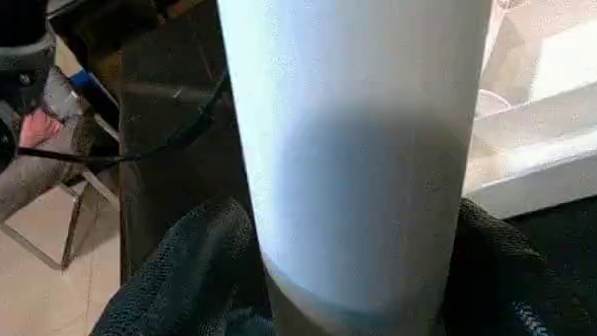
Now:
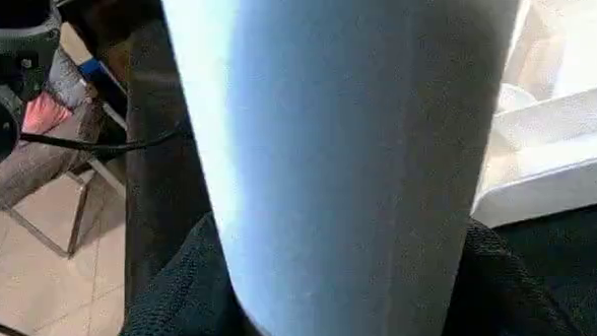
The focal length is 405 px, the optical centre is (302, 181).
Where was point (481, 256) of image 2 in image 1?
on the gripper
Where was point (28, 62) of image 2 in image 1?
[26, 78]
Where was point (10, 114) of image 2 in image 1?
[9, 128]
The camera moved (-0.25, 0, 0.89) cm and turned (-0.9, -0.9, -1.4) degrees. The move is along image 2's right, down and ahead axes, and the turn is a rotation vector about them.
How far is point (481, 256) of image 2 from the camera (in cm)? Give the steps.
In image 1: it moves with the camera, so can't triangulate
Depth ≈ 7.5 cm
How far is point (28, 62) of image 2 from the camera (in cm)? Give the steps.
In image 1: (26, 78)
Lens distortion: small
With the camera's turn undone = (26, 78) rotated by (0.9, 0.9, 1.4) degrees = (37, 66)
Shift in x = 37 − 28 = 9 px, too small to triangulate
Depth ≈ 21.8 cm
